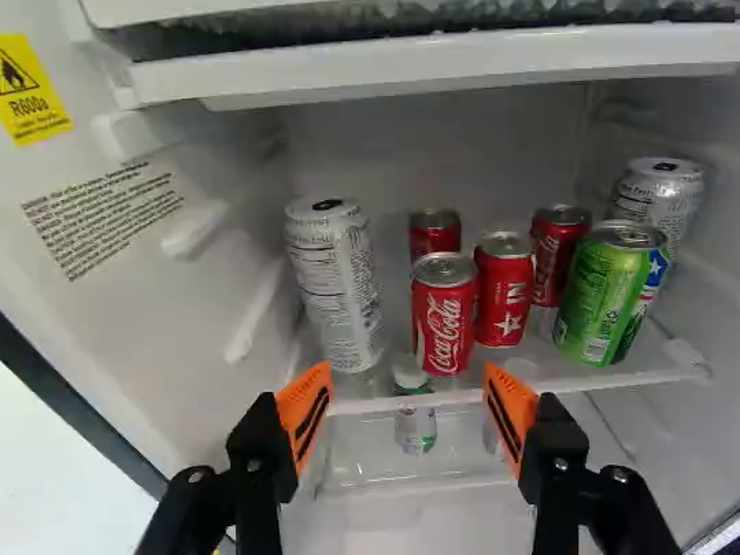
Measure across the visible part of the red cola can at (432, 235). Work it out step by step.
Actual size ≈ 5.4 cm
Opposite edges: (410, 237), (461, 233)
Size in pixels = √((461 - 410)² + (237 - 233)²) = 51 px
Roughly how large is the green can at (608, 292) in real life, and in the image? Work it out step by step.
Actual size ≈ 12.4 cm
Opposite edges: (581, 361), (636, 222)
Size in pixels = √((636 - 581)² + (361 - 222)²) = 149 px
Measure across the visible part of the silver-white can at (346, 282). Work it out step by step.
Actual size ≈ 5.9 cm
Opposite edges: (301, 289), (374, 278)
Size in pixels = √((374 - 301)² + (289 - 278)²) = 74 px
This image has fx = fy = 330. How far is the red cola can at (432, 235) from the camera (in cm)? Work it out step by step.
Depth = focal length · actual size / size in pixels = 330 · 5.4 / 51 = 34.9 cm
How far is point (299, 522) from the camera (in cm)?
34.7
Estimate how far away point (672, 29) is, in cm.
14.8
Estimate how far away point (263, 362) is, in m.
0.282
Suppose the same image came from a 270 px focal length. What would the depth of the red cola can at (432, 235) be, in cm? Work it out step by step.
Depth = focal length · actual size / size in pixels = 270 · 5.4 / 51 = 28.6 cm
